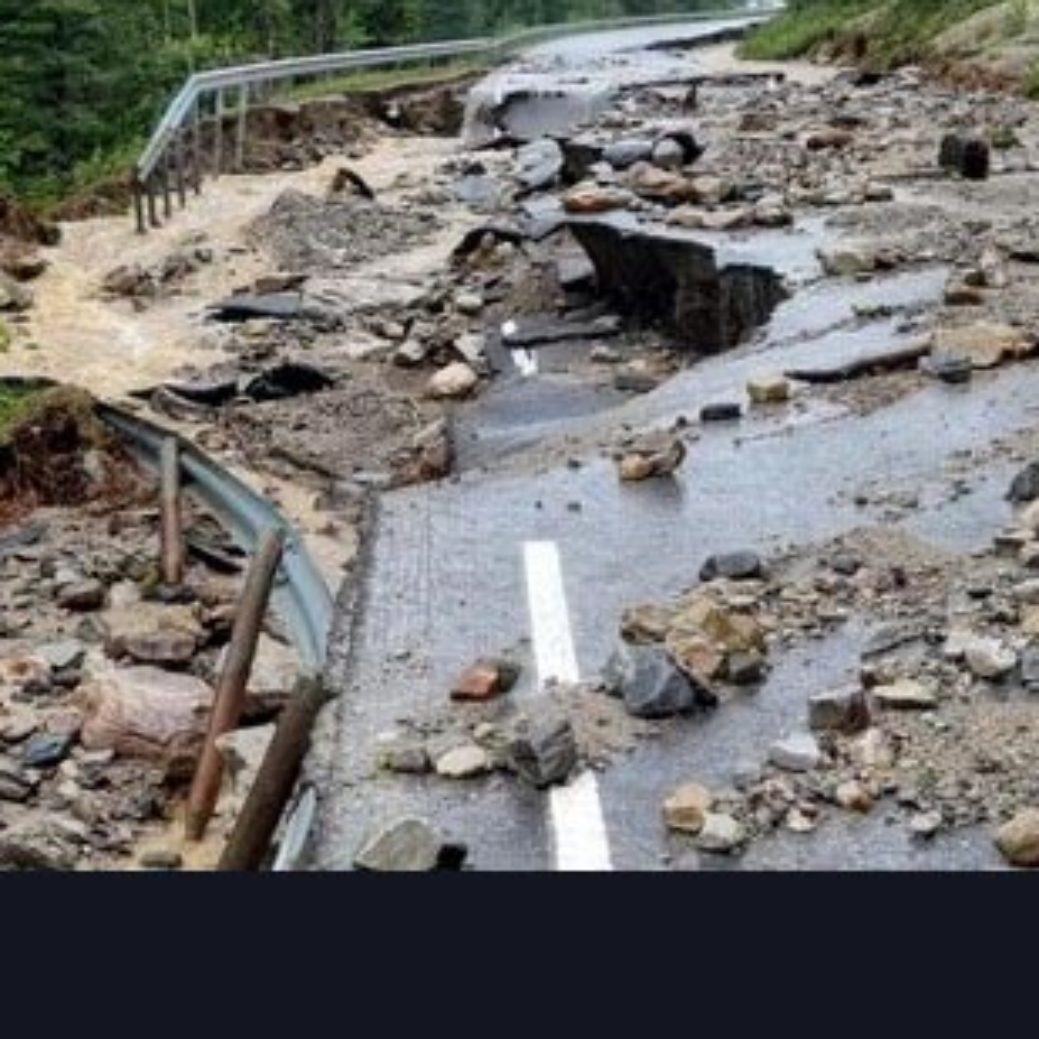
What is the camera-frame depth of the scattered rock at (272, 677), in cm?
884.8
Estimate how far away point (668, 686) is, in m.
7.250
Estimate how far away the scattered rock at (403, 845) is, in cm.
627.7
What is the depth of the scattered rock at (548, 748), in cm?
679.3
